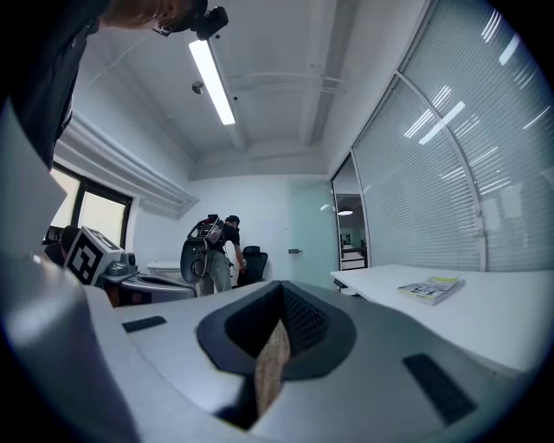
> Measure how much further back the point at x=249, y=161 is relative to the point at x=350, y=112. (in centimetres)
125 cm
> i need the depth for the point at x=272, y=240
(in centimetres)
219 cm
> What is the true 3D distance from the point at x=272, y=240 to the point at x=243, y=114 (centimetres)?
234 cm
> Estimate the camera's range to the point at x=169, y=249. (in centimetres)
207 cm
